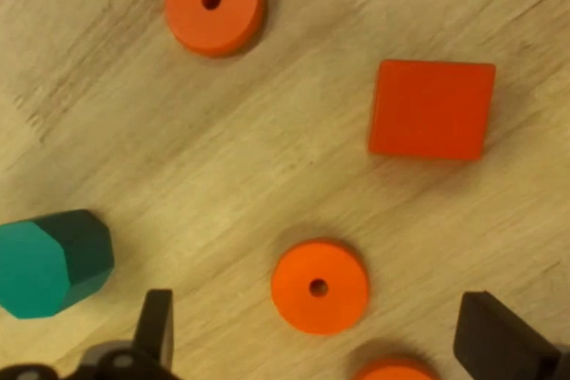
farther object (the red-orange cube | the green block): The green block.
the red-orange cube grasp width: 33 mm.
